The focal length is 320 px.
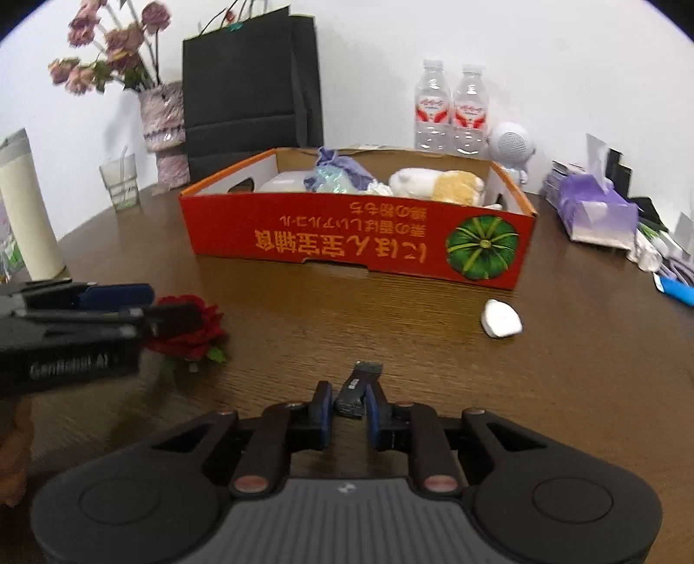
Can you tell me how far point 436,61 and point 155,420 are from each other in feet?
1.941

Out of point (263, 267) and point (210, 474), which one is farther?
point (263, 267)

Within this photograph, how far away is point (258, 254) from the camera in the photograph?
294mm

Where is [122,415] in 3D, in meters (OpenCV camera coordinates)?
(-0.141, 0.064, 0.159)

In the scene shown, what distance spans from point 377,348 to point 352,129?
50.1cm

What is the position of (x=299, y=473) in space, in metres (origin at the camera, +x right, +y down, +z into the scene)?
(-0.023, 0.076, 0.139)

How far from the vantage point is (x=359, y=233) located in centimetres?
25.3

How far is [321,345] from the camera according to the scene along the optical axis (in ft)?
0.684

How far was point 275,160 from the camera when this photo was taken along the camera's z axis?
0.446 m

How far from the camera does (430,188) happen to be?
35.5 centimetres

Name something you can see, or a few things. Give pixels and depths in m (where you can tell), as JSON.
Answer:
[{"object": "purple tissue pack", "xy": [594, 213], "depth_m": 0.299}, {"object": "white tumbler", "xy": [31, 208]}, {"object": "box", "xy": [325, 243], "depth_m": 0.267}]

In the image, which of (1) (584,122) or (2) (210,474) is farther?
(1) (584,122)

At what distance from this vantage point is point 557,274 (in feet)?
0.899

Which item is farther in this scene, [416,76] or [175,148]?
[175,148]

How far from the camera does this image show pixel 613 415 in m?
0.146

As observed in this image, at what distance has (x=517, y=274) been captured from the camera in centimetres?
23.9

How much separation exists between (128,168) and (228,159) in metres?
0.228

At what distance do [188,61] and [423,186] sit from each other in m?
0.506
